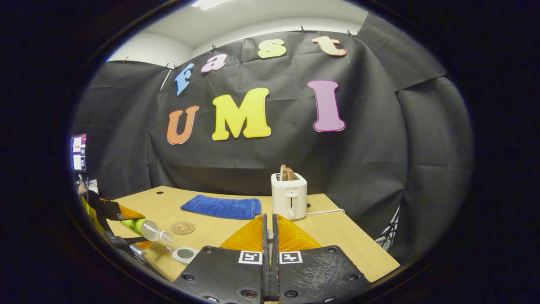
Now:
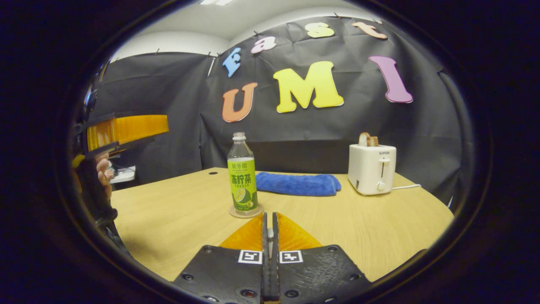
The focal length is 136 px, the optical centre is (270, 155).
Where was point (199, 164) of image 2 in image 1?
[148, 181]
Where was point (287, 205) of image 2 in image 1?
[212, 226]
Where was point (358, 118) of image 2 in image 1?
[283, 149]
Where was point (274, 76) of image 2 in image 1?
[213, 101]
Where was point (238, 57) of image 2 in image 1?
[189, 74]
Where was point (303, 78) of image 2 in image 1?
[238, 106]
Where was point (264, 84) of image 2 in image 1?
[204, 109]
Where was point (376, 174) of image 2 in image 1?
[286, 205]
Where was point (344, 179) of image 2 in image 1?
[267, 203]
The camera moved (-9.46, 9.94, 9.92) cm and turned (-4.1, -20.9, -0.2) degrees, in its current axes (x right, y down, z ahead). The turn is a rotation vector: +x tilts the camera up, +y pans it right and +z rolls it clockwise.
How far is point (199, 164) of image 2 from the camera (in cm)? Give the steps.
In image 1: (148, 181)
Lens distortion: too large to triangulate
Depth by eye ≈ 101.1 cm
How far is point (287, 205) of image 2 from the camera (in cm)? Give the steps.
In image 1: (212, 226)
Lens distortion: too large to triangulate
Depth by eye ≈ 34.0 cm
